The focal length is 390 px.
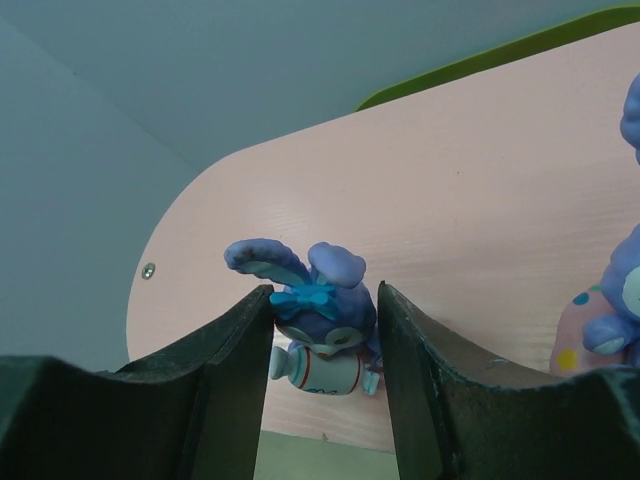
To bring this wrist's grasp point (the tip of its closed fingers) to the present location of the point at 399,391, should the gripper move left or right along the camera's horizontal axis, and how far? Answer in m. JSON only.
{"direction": "right", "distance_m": 0.022}

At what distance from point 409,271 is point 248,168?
0.149 meters

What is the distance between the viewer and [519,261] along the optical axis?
15.1cm

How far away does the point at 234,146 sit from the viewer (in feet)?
2.395

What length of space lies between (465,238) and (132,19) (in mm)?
567

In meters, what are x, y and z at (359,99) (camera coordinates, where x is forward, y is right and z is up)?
(0.582, 0.047, 0.218)

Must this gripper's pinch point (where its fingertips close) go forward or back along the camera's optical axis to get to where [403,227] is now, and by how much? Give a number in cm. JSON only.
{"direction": "forward", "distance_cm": 3.6}

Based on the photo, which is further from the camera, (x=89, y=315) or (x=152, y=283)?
(x=89, y=315)

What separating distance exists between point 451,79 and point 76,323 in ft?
2.124

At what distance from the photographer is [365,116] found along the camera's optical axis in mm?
231

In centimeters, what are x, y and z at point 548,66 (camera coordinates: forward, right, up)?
(18.0, 10.2, 8.3)

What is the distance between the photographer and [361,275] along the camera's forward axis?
129 millimetres

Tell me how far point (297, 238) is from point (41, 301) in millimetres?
530

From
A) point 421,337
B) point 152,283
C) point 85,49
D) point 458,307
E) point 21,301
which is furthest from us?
point 85,49

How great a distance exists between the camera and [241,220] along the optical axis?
9.94 inches

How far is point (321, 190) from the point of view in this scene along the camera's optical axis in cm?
22.5

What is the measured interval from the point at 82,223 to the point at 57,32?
279mm

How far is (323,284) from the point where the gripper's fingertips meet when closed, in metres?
0.022

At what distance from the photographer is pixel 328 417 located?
0.169 metres

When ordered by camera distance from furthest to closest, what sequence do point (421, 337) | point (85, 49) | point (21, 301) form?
point (85, 49), point (21, 301), point (421, 337)

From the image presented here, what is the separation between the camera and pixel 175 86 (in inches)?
24.37

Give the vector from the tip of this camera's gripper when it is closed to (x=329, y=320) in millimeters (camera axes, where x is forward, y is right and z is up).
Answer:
(-20, 2, -7)

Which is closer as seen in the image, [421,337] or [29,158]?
[421,337]

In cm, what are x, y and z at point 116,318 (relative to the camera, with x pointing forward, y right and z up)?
(65.0, -35.2, -12.0)

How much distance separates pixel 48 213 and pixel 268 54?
401mm

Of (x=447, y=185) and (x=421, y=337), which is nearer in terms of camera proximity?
(x=421, y=337)

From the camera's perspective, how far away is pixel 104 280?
63.9 centimetres
